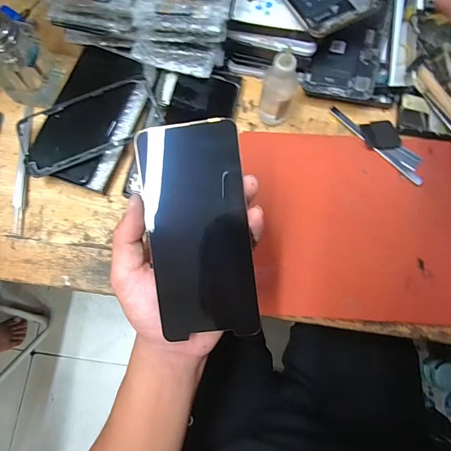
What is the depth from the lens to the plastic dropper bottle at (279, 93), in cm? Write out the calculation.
Edge pixels: (291, 53), (266, 125)
Physical span across the view ≈ 7.9 cm
Span in pixels = √((291 - 266)² + (125 - 53)²) = 76 px
Focal length ≈ 350 px
Depth = focal length × physical span / span in pixels = 350 × 7.9 / 76 = 36.4 cm
